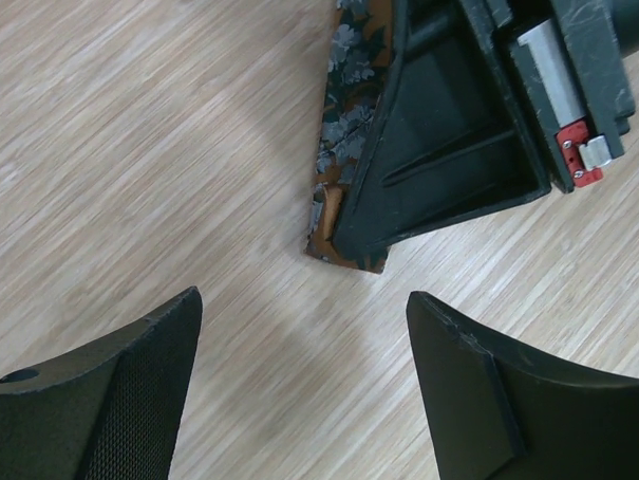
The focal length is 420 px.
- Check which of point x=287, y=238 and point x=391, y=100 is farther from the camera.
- Point x=287, y=238.
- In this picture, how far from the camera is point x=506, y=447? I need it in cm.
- 7.7 cm.
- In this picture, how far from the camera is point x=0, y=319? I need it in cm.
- 17.2 cm.
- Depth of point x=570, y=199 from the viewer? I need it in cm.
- 21.6 cm.
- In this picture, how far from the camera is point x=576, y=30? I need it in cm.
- 10.3 cm.
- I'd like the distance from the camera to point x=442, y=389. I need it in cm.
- 11.3 cm.
